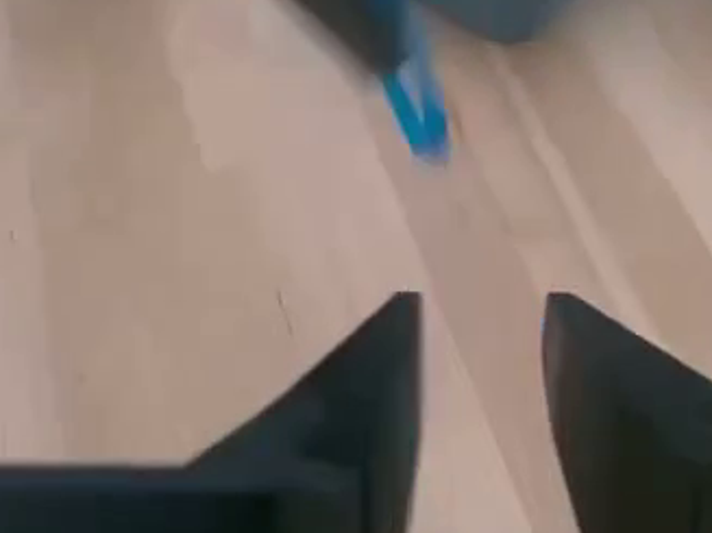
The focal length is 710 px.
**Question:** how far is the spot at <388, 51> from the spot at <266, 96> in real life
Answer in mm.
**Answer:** approximately 264 mm

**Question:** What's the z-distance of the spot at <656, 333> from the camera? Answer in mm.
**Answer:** approximately 338 mm

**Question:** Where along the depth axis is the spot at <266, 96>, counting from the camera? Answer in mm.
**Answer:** approximately 414 mm

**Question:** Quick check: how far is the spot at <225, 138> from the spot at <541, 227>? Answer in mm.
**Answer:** approximately 183 mm

